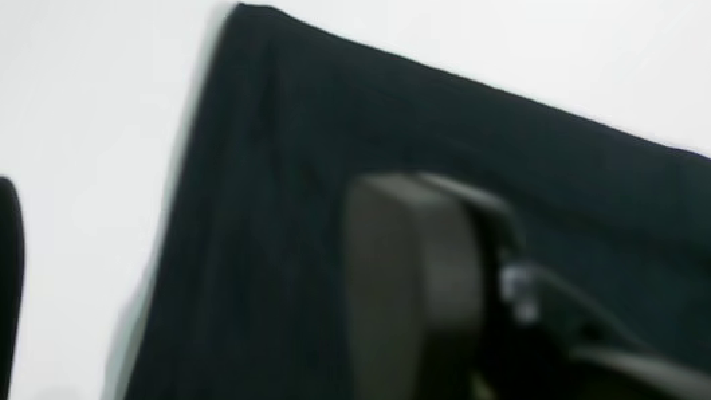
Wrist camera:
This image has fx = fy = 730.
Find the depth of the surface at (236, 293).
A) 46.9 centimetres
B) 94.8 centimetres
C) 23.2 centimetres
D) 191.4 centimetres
C
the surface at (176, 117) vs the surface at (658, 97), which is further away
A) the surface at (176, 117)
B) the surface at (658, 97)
B
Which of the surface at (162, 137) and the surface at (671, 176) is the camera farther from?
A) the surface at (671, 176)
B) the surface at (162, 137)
A
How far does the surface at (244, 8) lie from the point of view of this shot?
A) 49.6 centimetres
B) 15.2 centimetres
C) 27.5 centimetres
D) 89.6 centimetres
C
